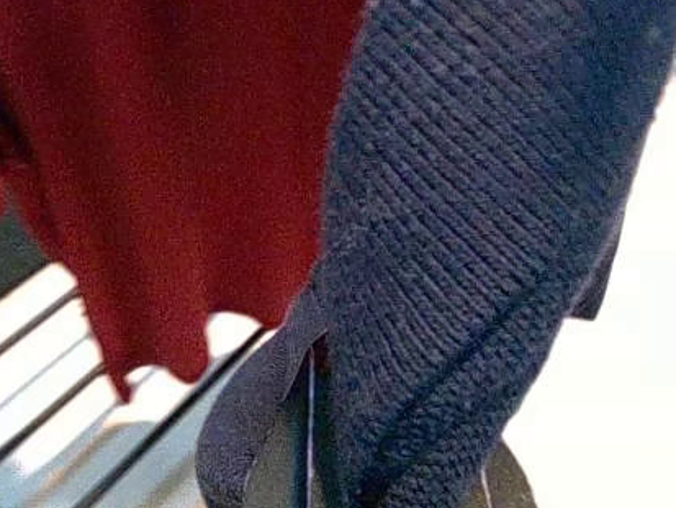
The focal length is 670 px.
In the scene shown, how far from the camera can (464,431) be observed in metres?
0.064

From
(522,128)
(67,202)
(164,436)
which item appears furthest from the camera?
(164,436)

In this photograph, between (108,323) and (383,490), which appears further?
(108,323)

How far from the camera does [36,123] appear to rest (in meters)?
0.386

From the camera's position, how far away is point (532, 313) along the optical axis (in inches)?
2.43

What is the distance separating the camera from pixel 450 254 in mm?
61

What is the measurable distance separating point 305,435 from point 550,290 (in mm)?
30

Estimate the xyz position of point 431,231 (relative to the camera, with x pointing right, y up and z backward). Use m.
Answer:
(0.008, 0.002, -0.061)

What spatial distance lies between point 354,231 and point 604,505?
943 mm

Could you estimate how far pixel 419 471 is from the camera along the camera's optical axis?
2.55 inches

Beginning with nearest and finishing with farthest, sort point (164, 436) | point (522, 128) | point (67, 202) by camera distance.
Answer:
point (522, 128) < point (67, 202) < point (164, 436)

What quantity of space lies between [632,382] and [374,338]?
1.052 m

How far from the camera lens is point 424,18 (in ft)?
0.197

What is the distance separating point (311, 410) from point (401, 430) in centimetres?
1.3

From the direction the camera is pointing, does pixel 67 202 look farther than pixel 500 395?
Yes

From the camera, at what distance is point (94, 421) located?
2.824 feet

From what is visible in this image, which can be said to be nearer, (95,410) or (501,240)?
(501,240)

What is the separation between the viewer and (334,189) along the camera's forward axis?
0.228ft

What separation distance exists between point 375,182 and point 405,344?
0.052 feet

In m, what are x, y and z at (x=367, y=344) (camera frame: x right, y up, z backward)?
(0.003, -0.009, -0.067)

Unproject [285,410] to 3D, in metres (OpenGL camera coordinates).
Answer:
(-0.006, -0.018, -0.075)

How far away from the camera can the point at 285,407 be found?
0.247 ft

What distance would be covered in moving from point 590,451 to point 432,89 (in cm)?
97.1
